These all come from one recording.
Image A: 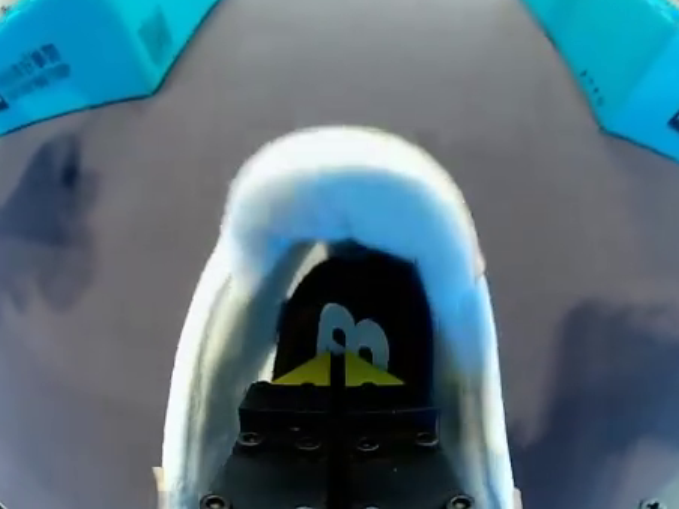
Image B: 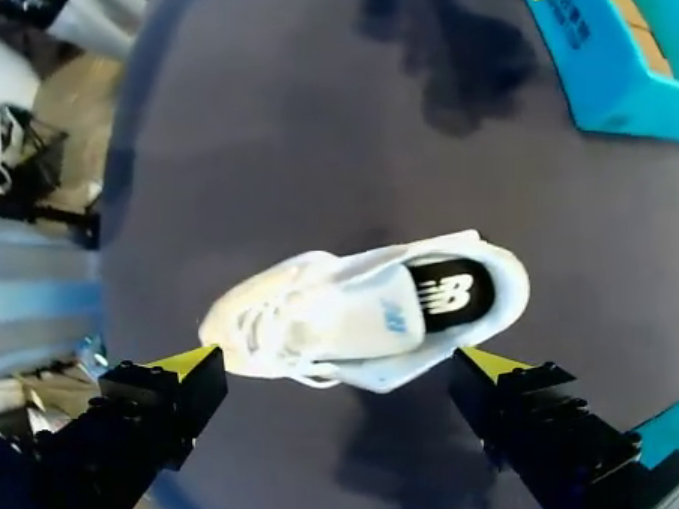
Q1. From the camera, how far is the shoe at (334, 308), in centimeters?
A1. approximately 21.9 centimeters

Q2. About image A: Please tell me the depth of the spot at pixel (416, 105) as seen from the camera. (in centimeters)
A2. approximately 20.4 centimeters

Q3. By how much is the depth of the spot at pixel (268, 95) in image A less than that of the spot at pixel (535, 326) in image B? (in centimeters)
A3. 7.1 centimeters

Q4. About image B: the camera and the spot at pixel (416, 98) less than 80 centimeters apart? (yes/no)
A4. yes

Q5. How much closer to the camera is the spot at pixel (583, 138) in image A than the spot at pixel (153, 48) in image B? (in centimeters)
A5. 17.3 centimeters

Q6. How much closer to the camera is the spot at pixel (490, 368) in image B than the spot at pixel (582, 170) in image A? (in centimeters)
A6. 10.7 centimeters

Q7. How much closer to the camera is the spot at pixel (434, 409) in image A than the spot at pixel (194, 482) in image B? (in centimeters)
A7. 26.4 centimeters

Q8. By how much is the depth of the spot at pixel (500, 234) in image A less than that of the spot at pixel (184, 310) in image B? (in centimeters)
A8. 16.7 centimeters

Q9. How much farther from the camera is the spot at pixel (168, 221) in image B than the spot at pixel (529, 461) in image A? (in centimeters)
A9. 21.8 centimeters

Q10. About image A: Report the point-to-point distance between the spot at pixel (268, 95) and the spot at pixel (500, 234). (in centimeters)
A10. approximately 18.7 centimeters

